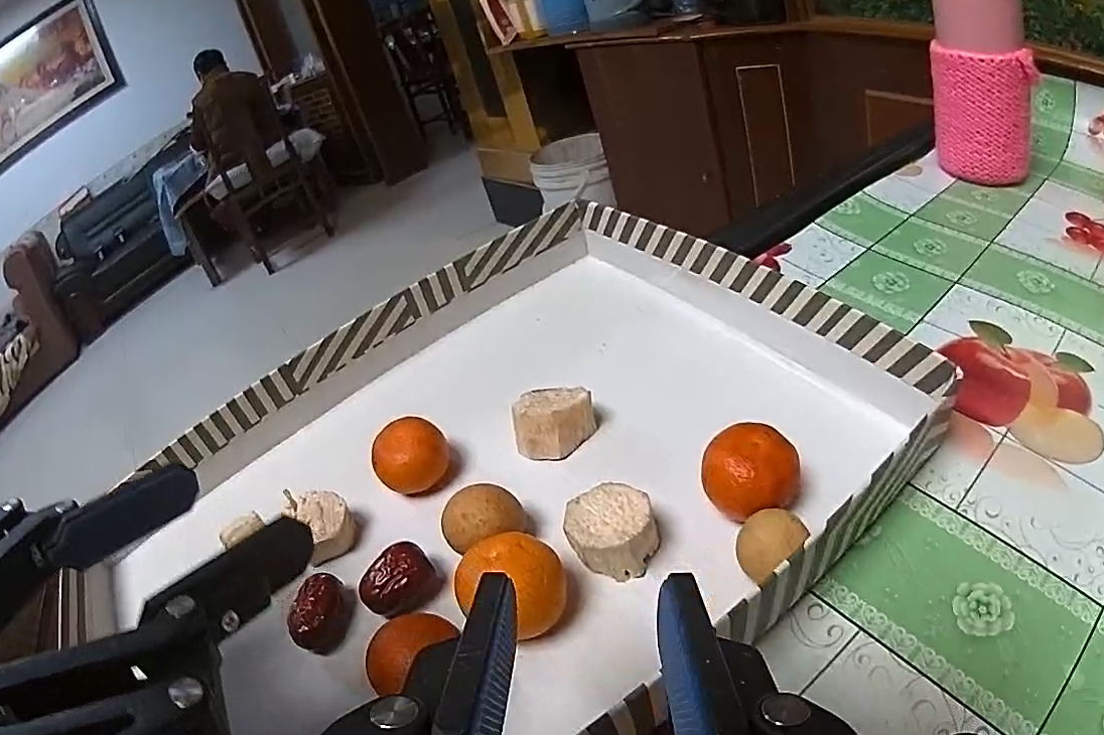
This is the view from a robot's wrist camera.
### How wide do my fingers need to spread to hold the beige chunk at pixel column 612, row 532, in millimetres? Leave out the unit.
27

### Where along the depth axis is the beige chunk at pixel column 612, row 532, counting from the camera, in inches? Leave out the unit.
7.5

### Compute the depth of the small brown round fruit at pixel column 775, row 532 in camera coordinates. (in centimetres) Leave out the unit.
17.5

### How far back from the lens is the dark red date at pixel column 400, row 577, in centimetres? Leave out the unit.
19.9

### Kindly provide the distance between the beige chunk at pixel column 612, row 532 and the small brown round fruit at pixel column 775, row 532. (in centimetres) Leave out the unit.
4.9

